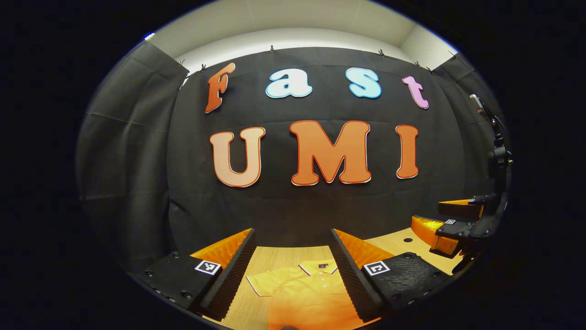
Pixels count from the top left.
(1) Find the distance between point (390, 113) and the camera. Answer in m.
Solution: 0.597 m
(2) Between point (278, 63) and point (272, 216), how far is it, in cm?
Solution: 96.6 cm
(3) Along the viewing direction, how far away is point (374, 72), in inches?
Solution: 23.3 in
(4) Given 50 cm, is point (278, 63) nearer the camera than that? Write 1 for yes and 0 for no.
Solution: 0
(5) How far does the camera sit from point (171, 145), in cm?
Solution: 68.2 cm
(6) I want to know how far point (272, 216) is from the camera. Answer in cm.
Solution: 67.7 cm
